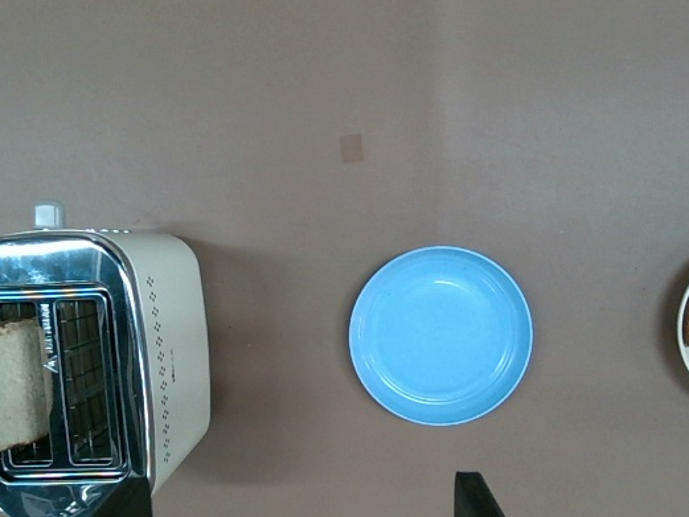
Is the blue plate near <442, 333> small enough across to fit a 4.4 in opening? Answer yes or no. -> no
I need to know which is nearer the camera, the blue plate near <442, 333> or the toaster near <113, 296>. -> the toaster
